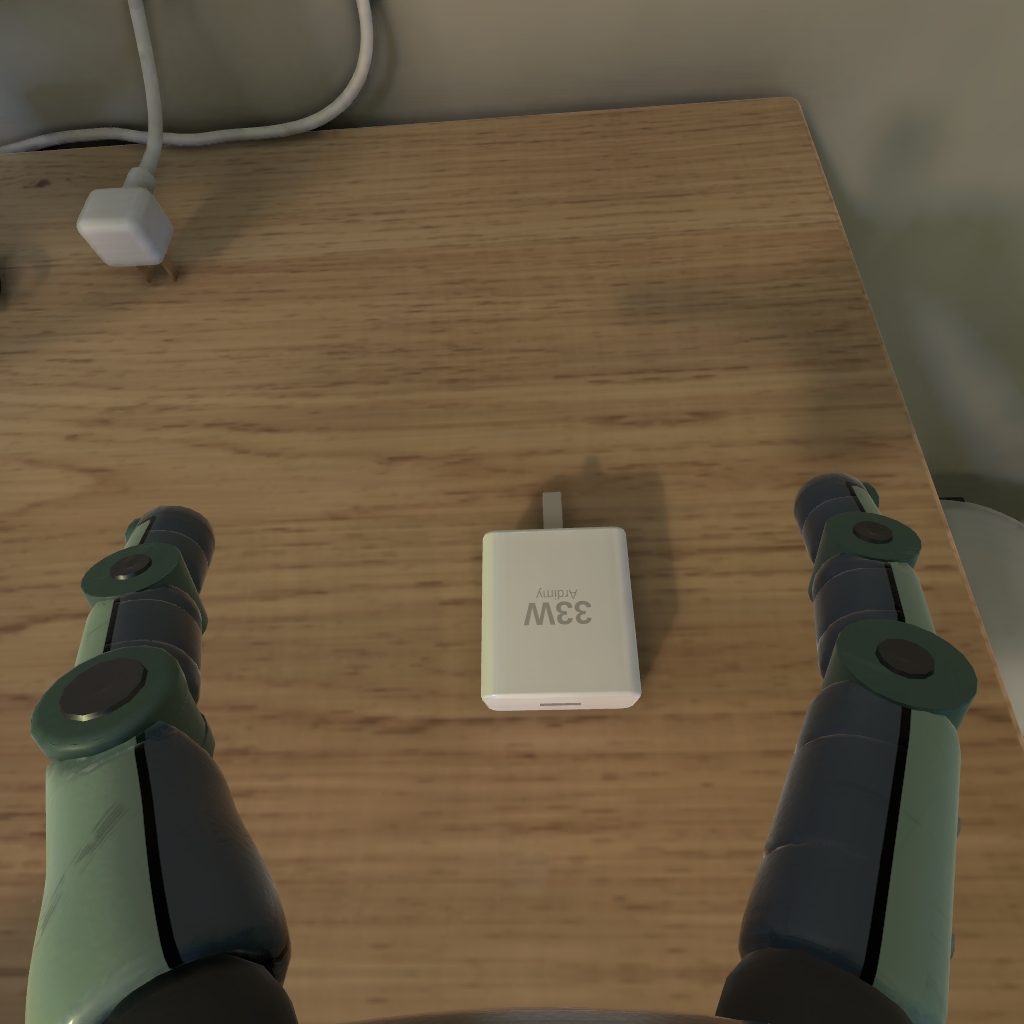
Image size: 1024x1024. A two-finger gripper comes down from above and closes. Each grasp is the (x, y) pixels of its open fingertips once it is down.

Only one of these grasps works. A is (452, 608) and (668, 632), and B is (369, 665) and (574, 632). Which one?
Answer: A

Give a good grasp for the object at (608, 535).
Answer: [[456, 627], [661, 623]]

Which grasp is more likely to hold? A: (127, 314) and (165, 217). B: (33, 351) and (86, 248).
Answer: A

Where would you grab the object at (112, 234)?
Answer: [[101, 265], [204, 260]]

